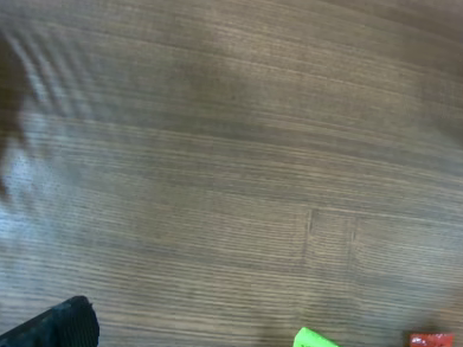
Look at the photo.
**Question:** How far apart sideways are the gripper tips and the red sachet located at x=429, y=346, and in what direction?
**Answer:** It comes to 10.5 cm to the right.

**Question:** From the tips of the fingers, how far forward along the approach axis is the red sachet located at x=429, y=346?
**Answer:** Around 13.4 cm to go.

